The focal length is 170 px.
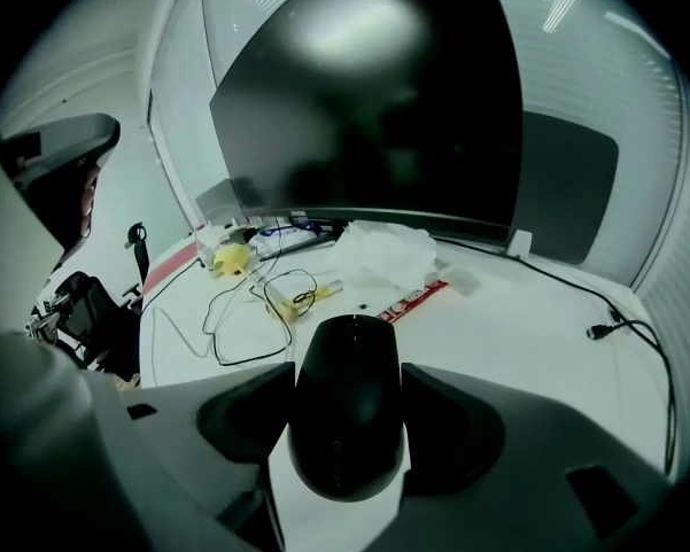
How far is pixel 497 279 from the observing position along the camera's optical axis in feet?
0.738

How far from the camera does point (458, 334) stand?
0.179m

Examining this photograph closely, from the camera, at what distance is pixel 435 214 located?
163mm

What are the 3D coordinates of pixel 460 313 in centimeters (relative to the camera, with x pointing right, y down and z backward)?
(15.2, 4.9, -19.9)

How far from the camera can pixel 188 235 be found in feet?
4.147

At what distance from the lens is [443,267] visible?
268 millimetres

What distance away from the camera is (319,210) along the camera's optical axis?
0.886 feet

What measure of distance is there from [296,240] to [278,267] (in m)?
0.092

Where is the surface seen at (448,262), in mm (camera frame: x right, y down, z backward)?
(182, -25, -278)

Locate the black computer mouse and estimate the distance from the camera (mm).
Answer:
(348,417), 76 mm

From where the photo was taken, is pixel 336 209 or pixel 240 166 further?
pixel 240 166

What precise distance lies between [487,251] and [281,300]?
1.298ft

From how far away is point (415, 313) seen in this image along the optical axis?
0.217m

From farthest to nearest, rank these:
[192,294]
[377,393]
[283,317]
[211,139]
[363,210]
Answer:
[211,139], [192,294], [283,317], [363,210], [377,393]

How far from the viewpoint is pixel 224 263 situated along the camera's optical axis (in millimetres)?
388

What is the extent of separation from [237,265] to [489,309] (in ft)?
1.692

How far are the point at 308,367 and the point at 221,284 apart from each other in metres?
0.417

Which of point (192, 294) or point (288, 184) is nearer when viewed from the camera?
point (288, 184)
